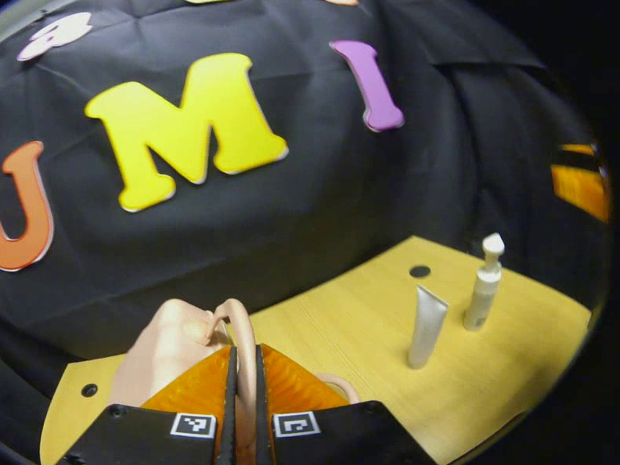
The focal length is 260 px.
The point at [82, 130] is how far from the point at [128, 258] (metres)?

0.321 m

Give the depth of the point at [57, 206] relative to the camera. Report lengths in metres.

0.290 m

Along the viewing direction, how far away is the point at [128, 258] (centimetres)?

38.1 cm

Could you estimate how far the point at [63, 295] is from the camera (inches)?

12.3 in

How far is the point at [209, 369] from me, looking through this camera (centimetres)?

9.8 cm

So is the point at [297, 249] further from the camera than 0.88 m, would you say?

no

